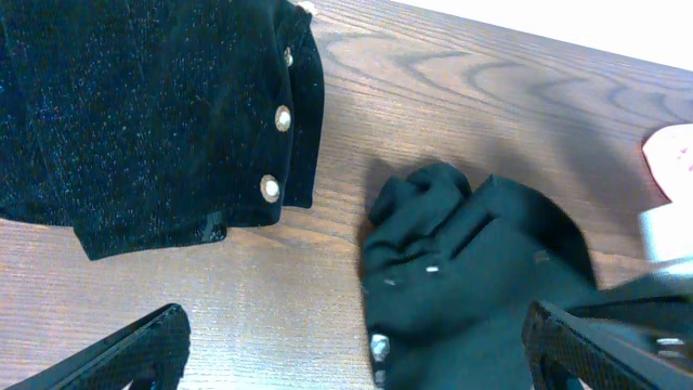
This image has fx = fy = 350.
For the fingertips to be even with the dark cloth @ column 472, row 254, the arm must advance seven inches.
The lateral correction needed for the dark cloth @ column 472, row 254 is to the right.
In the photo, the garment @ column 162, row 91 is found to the left of the gripper.
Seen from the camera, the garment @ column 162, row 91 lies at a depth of twelve inches.
